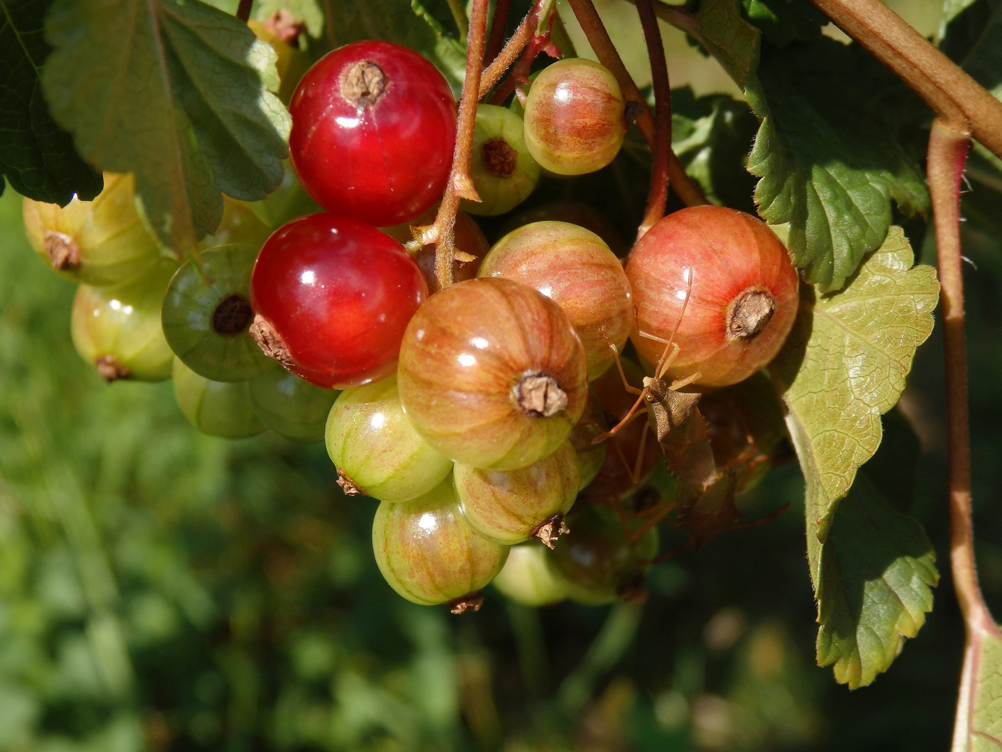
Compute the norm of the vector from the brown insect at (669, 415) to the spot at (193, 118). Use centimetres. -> ~3.0 cm
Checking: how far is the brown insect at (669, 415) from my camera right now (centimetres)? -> About 6.8 cm from the camera.
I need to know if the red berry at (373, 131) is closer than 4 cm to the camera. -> No
